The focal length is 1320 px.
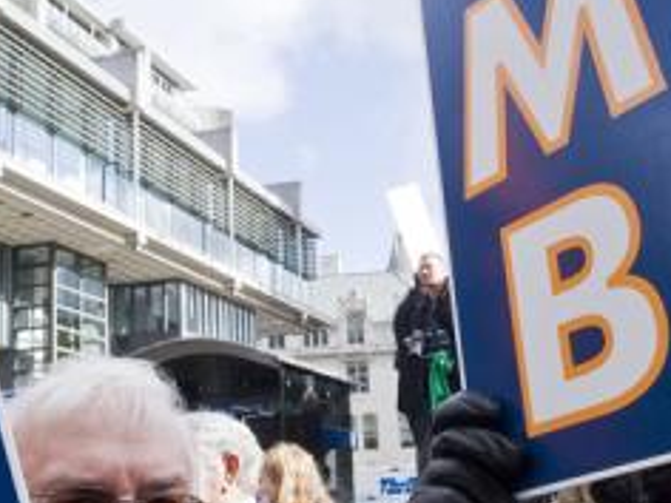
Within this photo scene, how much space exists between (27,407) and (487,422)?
0.74 metres

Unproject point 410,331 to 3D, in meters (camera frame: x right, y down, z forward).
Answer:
(0.37, 0.39, 6.49)

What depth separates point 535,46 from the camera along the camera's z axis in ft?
5.99

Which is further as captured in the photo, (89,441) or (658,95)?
(89,441)

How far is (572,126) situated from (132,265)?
34.4 meters

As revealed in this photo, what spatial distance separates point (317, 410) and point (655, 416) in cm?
1279

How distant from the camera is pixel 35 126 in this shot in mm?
29122

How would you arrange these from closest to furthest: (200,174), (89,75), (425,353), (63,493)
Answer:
(63,493), (425,353), (89,75), (200,174)

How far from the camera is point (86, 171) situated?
1233 inches

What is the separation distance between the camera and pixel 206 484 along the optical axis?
3.13 meters

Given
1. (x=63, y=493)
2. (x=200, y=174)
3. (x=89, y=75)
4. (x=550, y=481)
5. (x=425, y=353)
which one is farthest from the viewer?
(x=200, y=174)

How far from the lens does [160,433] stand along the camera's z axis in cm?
201

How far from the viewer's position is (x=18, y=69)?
29.0 m

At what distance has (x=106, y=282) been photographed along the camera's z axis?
35.0 meters

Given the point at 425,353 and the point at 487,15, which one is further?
the point at 425,353

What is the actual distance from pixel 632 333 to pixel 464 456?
26 cm

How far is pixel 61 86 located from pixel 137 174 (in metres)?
4.33

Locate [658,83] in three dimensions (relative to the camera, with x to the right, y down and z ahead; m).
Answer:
(0.41, -0.21, 1.66)

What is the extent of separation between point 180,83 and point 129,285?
1179cm

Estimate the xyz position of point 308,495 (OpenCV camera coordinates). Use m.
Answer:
(-0.09, 0.86, 4.70)

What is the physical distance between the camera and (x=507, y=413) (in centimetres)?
173

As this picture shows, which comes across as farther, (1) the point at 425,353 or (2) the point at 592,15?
(1) the point at 425,353

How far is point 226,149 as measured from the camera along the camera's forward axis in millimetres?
43594
